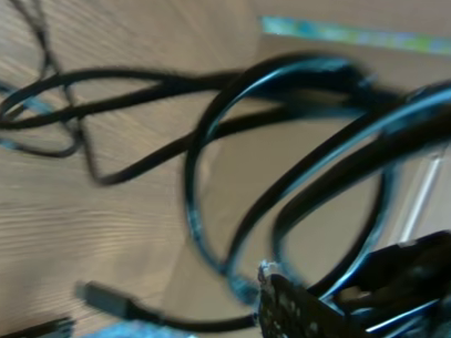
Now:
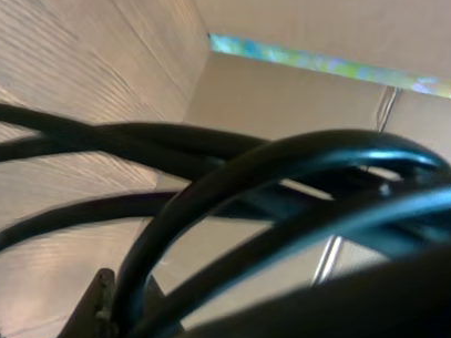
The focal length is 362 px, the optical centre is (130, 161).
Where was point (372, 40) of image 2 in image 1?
[448, 11]
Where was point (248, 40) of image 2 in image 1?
[303, 21]
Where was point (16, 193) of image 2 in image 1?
[81, 186]
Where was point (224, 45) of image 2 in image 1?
[276, 27]
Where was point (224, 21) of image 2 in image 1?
[277, 3]
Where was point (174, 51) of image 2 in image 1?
[226, 38]
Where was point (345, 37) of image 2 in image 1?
[414, 10]
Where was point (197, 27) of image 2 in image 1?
[248, 11]
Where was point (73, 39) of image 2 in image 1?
[130, 35]
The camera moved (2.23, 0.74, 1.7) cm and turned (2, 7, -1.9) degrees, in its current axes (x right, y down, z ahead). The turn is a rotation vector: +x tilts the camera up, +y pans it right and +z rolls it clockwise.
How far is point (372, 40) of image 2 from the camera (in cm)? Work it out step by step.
Same point in image 1: (448, 11)
Lens distortion: small
With the camera's turn undone = (448, 11) rotated by (-2, -7, 1.9) degrees = (378, 47)
Shift in y = 47 − 40 = 7 px, too small to triangulate
Estimated depth ≈ 69.0 cm
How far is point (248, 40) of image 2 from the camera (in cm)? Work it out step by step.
Same point in image 1: (303, 21)
Lens distortion: small
With the camera's turn undone = (303, 21) rotated by (-2, -7, 1.9) degrees = (254, 46)
Shift in x = 254 − 248 = 6 px, too small to triangulate
Estimated depth ≈ 88.8 cm
